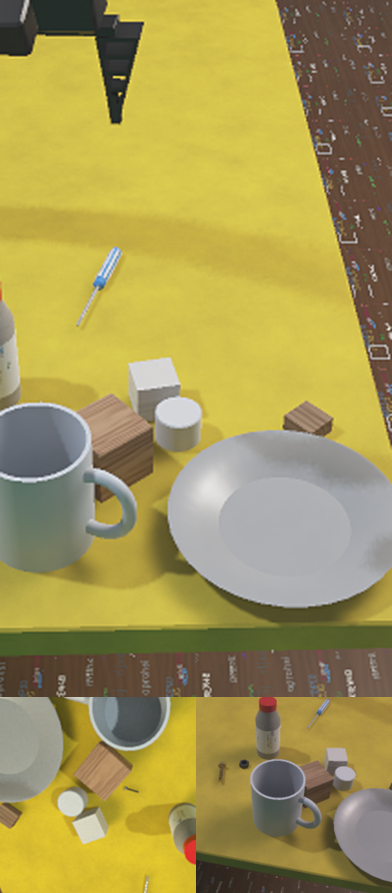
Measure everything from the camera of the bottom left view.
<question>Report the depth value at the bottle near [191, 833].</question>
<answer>About 0.271 metres from the camera.</answer>
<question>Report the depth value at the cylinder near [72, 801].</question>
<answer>About 0.358 metres from the camera.</answer>
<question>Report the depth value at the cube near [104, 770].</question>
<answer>About 0.318 metres from the camera.</answer>
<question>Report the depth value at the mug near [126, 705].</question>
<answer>About 0.340 metres from the camera.</answer>
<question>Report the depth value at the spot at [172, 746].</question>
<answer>About 0.346 metres from the camera.</answer>
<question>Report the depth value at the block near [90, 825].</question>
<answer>About 0.355 metres from the camera.</answer>
